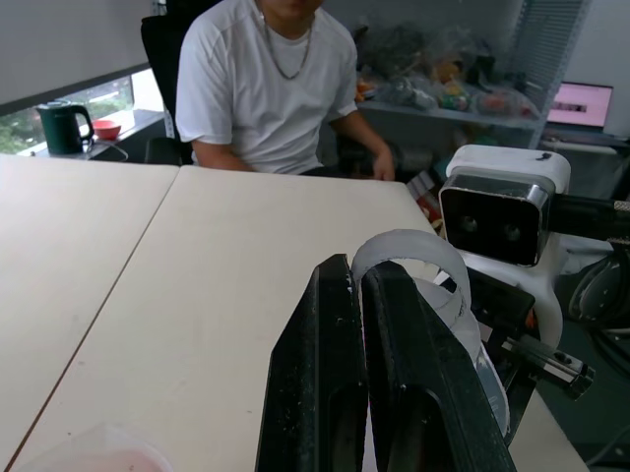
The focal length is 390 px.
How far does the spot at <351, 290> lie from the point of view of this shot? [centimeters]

About 7.9 centimeters

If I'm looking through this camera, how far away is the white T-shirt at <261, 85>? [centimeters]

About 89.1 centimeters

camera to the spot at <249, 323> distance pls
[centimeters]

About 35.3 centimeters

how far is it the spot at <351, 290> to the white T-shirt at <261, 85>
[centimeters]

About 89.8 centimeters

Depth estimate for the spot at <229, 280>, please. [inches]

About 15.8 inches

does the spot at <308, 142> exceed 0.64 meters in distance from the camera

Yes

